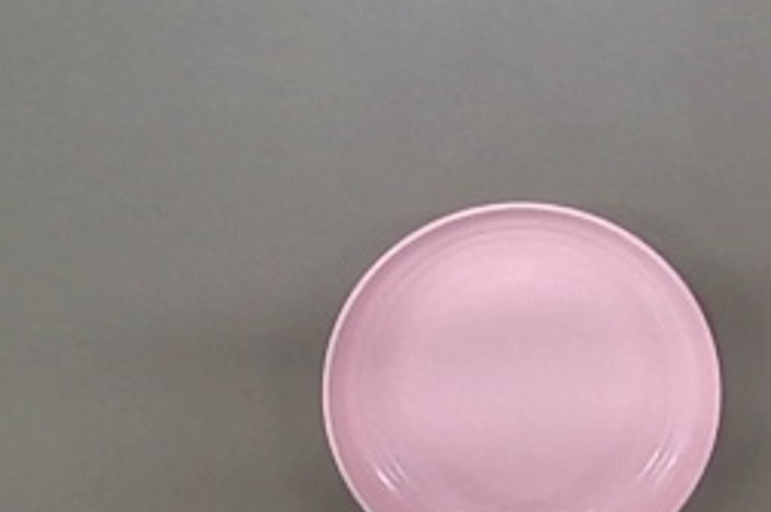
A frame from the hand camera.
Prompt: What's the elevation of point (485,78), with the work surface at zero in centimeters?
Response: 0.0 centimeters

